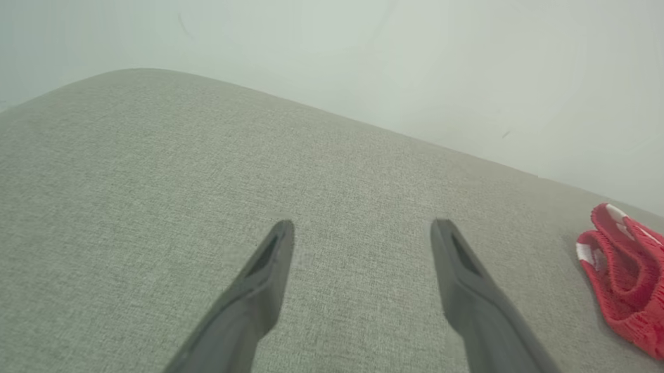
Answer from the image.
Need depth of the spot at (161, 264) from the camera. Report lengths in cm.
Approx. 19.9 centimetres

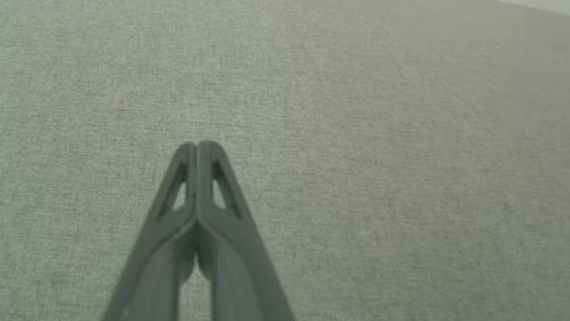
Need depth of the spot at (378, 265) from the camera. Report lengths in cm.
Approx. 19.2 centimetres

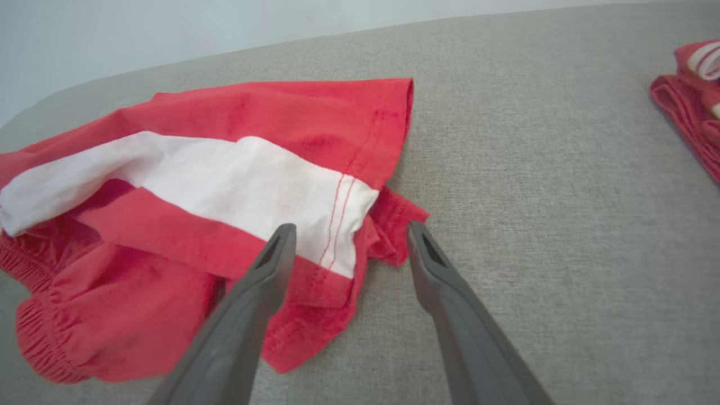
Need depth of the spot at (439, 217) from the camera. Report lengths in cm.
Approx. 14.7 centimetres

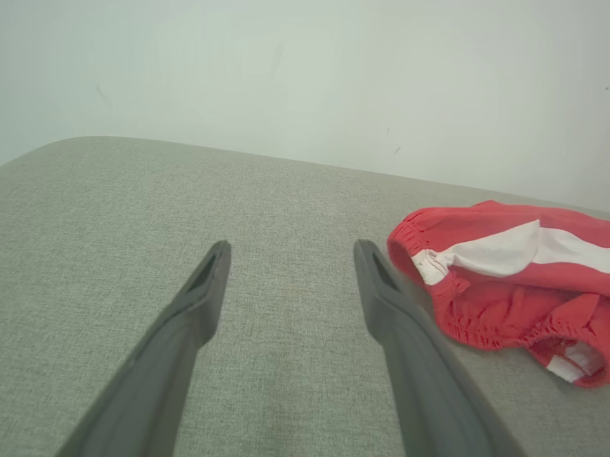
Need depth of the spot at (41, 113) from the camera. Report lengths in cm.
Approx. 55.9 centimetres

